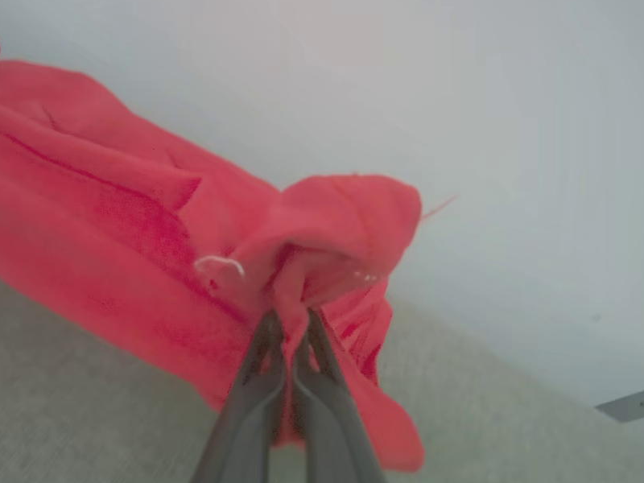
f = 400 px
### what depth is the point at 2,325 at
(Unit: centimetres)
Around 17.2 centimetres

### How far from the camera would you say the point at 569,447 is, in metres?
Around 0.235 metres

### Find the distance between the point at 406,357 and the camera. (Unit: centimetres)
Around 23.5 centimetres

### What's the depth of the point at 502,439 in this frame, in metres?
Around 0.223 metres

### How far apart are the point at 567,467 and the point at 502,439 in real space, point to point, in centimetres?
Around 4.1 centimetres

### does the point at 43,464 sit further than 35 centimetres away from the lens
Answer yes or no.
No

